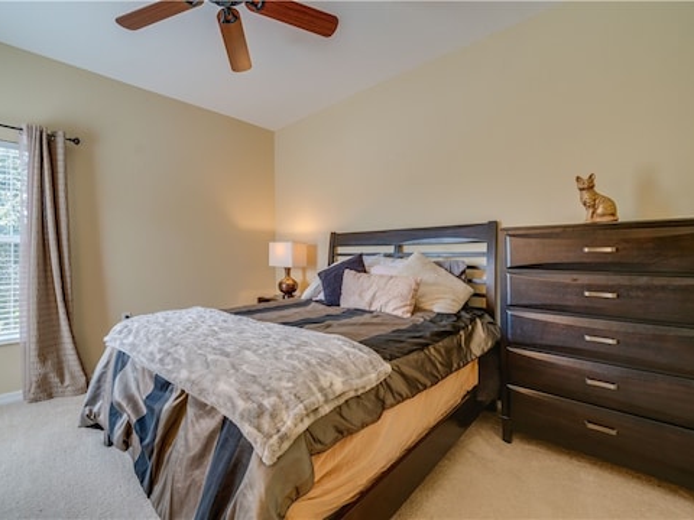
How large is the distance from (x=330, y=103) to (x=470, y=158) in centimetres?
165

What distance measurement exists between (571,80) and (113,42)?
318 centimetres

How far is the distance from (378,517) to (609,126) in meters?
2.43

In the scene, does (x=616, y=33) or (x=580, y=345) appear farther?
(x=616, y=33)

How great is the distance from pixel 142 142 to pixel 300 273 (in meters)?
2.13

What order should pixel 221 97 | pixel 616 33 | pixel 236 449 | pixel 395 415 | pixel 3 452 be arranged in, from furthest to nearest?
pixel 221 97
pixel 616 33
pixel 3 452
pixel 395 415
pixel 236 449

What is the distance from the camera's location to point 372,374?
1.21 m

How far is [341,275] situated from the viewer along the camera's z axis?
2728 millimetres

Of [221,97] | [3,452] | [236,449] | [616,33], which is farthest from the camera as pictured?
[221,97]

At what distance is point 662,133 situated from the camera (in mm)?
2028

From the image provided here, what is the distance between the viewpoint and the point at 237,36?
72.5 inches

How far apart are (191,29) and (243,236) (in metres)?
2.09

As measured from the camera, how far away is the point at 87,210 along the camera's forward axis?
8.49ft

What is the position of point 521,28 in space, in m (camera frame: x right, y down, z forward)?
(1.17, -1.60, 2.45)

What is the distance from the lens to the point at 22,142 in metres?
2.19

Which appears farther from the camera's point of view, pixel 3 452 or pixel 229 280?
pixel 229 280

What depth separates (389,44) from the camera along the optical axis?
101 inches

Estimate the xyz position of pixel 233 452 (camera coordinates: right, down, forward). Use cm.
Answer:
(-34, 56, 93)

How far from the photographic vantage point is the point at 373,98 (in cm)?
320

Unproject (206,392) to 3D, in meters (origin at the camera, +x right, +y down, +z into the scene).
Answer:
(-0.46, 0.43, 1.02)

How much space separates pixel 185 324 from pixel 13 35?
255 cm

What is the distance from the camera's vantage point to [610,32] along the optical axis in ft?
7.09
